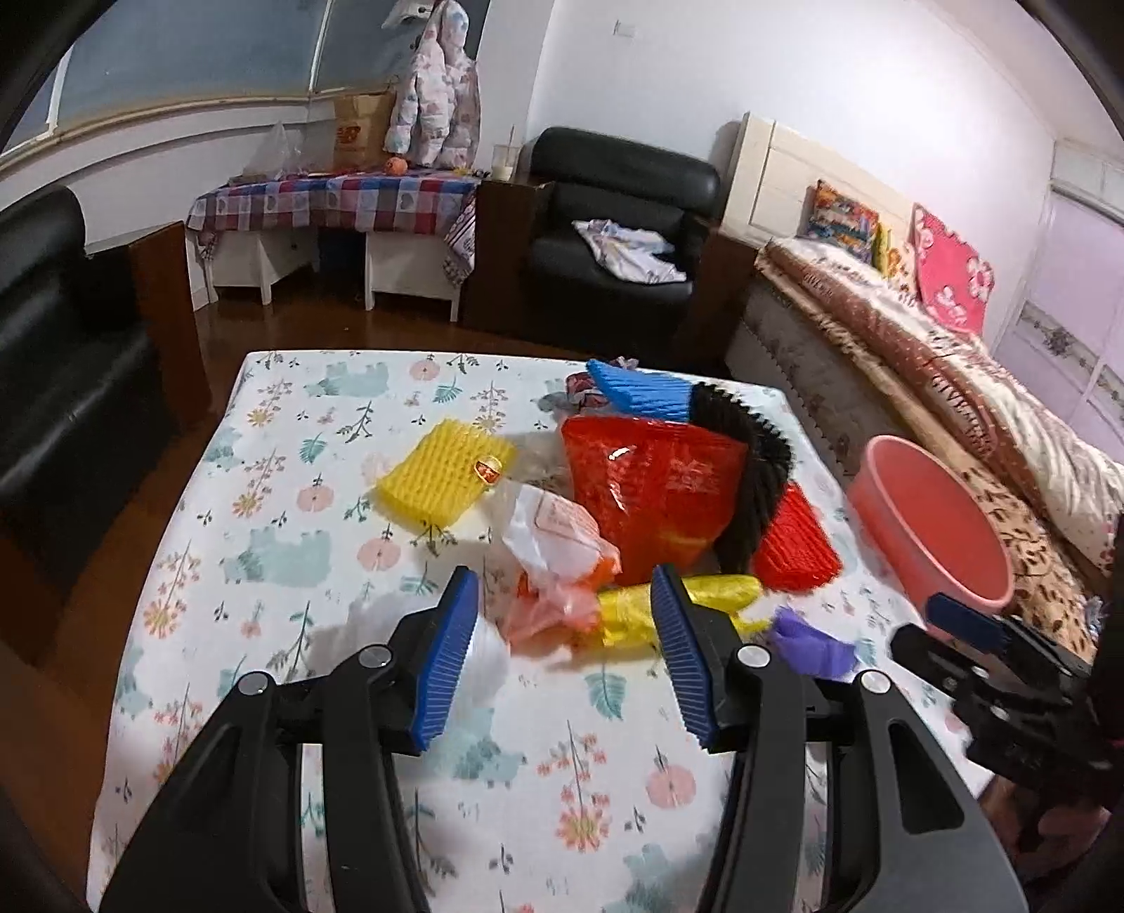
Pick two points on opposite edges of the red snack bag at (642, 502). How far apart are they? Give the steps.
Real size ≈ 8.1 cm
Endpoints: (575, 495), (732, 513)
Size in the image = √((732 - 575)² + (513 - 495)²) = 158 px
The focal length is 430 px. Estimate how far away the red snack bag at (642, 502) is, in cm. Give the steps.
Depth = focal length × real size / size in the image = 430 × 8.1 / 158 = 22.0 cm
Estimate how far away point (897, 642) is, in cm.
13.8
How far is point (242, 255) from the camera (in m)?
1.264
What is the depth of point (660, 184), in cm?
147.6
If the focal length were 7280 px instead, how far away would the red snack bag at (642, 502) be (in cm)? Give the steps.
Depth = focal length × real size / size in the image = 7280 × 8.1 / 158 = 373.2 cm
